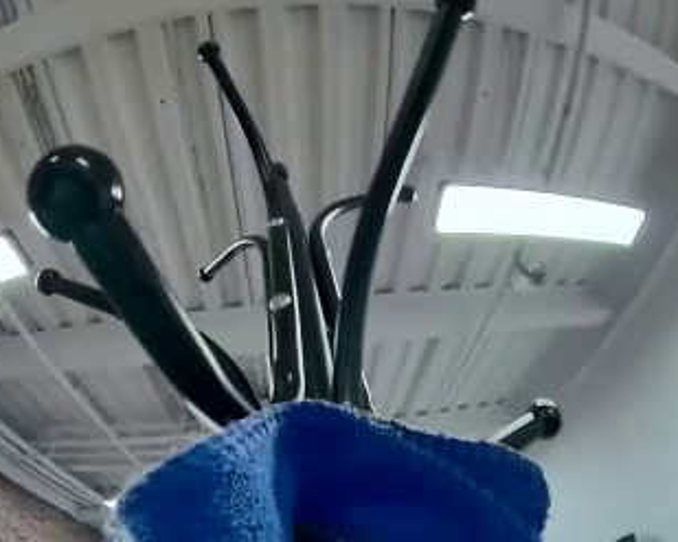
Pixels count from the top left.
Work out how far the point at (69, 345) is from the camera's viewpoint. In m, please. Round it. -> 1.79 m.
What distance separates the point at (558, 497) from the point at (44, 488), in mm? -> 5682 mm.
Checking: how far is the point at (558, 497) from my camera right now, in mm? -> 2605 mm.
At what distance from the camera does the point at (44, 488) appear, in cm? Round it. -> 231 cm.
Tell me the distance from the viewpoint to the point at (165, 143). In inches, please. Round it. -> 59 in.
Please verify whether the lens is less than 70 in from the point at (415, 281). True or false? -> False.
